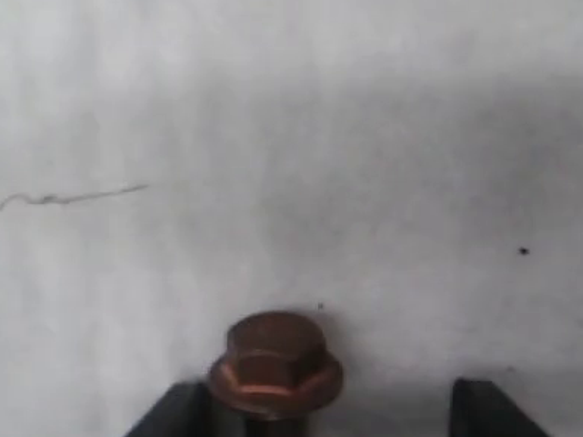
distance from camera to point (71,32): 0.114 metres
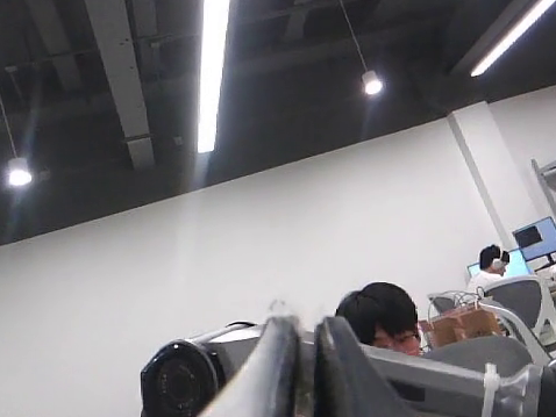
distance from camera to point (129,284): 4.354 metres
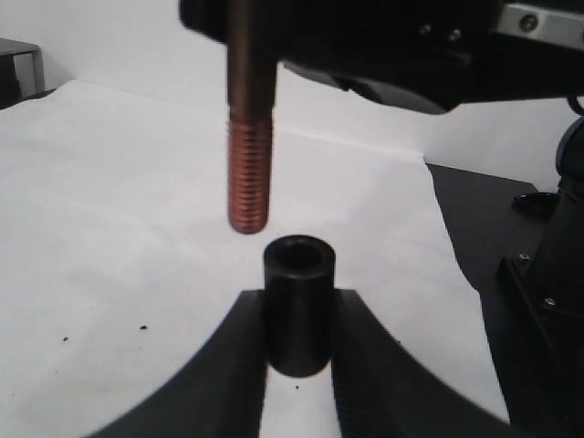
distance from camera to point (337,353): 0.103 metres
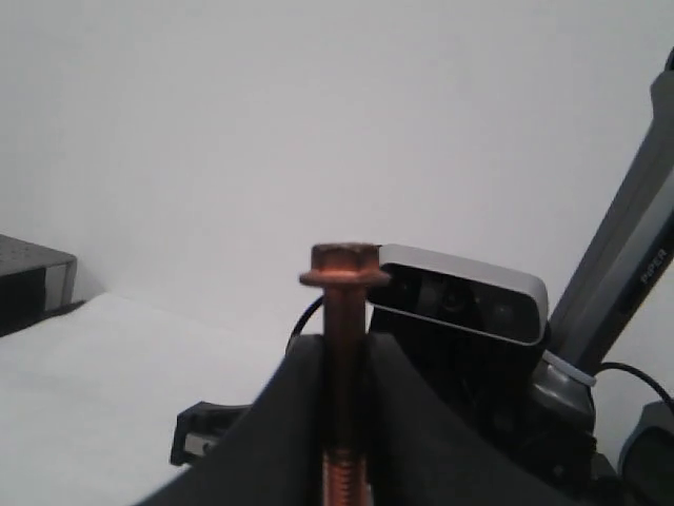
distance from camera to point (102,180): 0.758 metres
